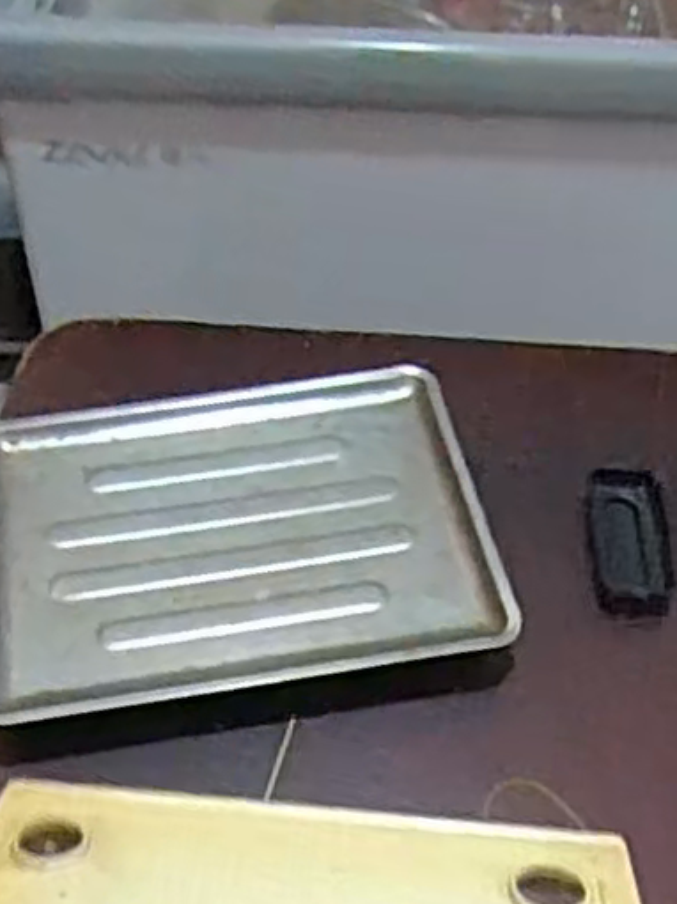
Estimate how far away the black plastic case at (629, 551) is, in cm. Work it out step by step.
Opposite edges: (619, 467), (639, 618)
Real size: about 10.5 cm
Size in pixels = sqrt((639 - 619)^2 + (618 - 467)^2) = 152 px
Focal length: about 1160 px
Depth = focal length * real size / size in pixels = 1160 * 10.5 / 152 = 80.1 cm
